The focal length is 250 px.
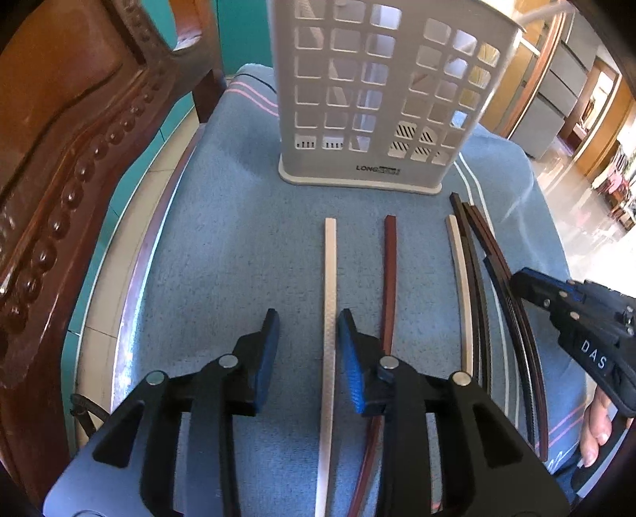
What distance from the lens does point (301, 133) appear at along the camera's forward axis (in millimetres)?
131

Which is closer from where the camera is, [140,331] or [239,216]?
[140,331]

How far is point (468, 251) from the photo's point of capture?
144 mm

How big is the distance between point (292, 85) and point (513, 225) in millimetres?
207

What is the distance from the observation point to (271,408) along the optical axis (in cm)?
9.7

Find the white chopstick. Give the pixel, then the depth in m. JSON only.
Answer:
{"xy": [330, 286], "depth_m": 0.128}

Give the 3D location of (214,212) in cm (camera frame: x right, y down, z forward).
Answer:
(-5.8, -2.9, 14.3)

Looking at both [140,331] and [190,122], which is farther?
[190,122]

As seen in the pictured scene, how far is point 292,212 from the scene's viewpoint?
0.150 meters

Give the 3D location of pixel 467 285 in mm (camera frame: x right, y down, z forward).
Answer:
(102, 17, 132)

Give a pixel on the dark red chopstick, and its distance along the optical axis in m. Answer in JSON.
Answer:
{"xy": [390, 278], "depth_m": 0.132}

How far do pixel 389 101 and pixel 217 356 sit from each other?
0.159 meters

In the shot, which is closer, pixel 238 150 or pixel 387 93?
pixel 387 93

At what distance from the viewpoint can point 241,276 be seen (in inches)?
5.01

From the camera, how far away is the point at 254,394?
0.225ft

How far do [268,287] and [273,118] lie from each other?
158mm

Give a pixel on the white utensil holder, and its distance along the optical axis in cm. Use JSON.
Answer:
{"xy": [382, 95], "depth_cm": 10.4}

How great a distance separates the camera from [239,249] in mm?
135

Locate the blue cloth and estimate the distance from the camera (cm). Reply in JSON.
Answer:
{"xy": [223, 246], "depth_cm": 13.4}

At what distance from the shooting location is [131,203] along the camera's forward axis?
753 millimetres

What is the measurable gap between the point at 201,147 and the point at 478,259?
0.722 ft
